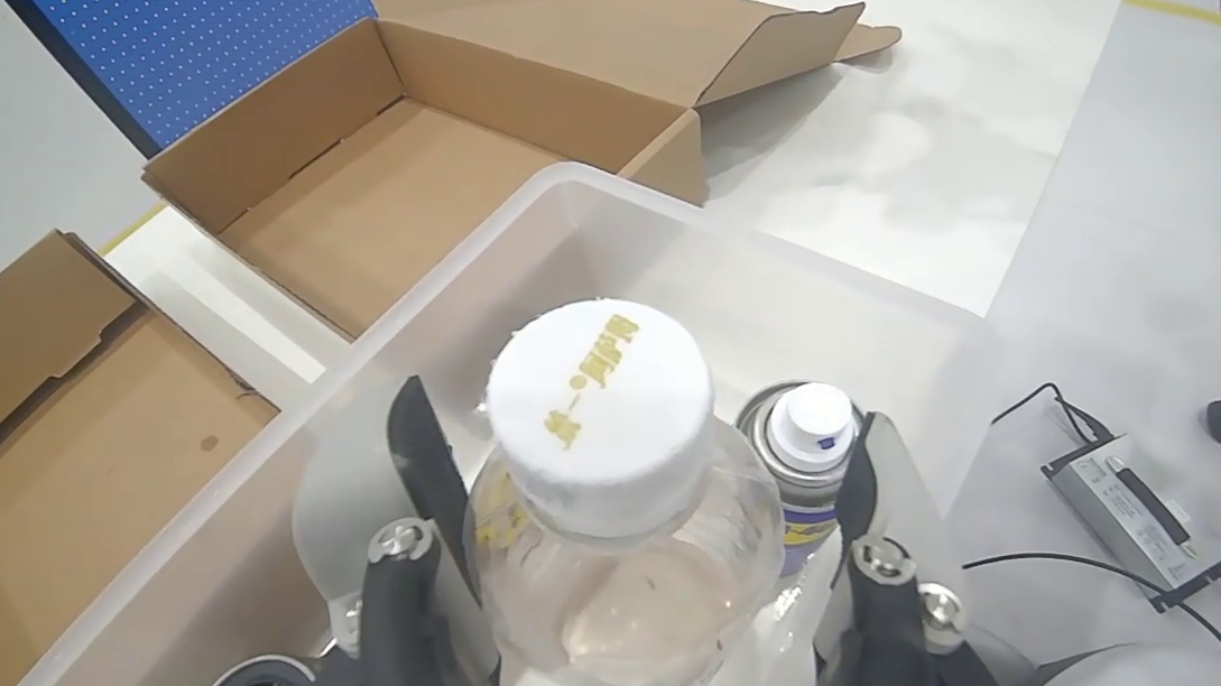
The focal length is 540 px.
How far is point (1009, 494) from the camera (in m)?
0.95
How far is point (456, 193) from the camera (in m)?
0.39
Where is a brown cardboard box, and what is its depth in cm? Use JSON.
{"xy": [347, 173], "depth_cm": 42.1}
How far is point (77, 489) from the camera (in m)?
0.29
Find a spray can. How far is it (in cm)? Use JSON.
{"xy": [799, 427], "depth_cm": 14.1}
